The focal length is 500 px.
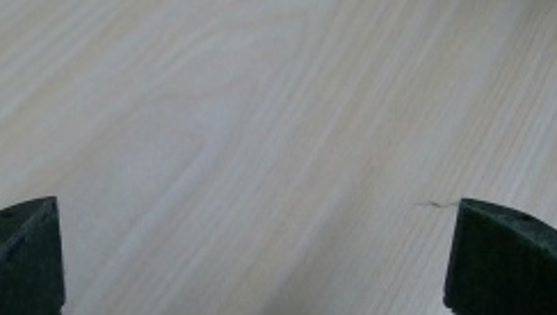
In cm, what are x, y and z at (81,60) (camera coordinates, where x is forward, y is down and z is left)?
(17.3, -3.5, 7.1)

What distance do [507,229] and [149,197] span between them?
10.1 centimetres

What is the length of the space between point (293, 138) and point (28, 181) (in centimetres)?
8.7

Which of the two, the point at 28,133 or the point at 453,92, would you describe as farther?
the point at 453,92

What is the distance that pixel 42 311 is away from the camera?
7.9 centimetres

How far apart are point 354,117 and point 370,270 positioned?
0.178ft

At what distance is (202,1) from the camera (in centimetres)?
19.5

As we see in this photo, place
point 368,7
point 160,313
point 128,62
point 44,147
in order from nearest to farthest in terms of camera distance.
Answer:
point 160,313, point 44,147, point 128,62, point 368,7

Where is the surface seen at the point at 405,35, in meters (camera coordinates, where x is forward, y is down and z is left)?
(0.200, -0.046, -0.047)

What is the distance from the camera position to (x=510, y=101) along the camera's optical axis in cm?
19.0

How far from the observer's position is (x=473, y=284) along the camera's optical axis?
0.092m

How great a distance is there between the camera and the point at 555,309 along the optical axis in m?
0.077

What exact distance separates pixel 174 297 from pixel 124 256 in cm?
1.9

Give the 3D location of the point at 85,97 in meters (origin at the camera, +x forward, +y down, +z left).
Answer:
(0.166, -0.021, 0.067)

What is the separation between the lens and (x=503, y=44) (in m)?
0.204

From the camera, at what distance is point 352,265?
0.149 metres

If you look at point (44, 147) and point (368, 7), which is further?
point (368, 7)

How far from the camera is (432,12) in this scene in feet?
0.683

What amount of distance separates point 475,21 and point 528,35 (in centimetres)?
2.0

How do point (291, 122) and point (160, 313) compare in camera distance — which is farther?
point (291, 122)

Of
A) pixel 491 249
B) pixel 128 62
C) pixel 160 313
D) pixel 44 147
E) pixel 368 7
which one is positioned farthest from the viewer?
pixel 368 7

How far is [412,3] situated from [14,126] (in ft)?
0.516

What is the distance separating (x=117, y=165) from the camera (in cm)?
15.4
